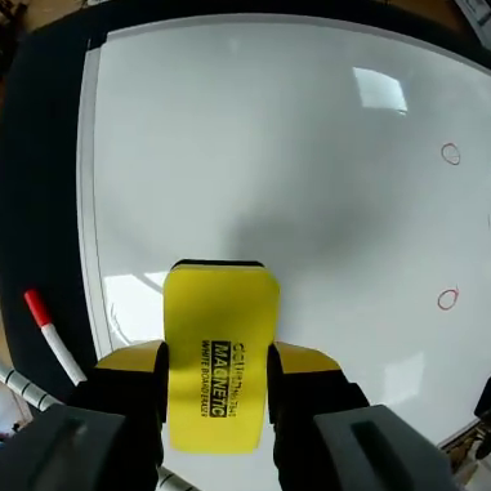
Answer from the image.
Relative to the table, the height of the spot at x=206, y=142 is 0.0 cm.
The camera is 21.7 cm above the table.
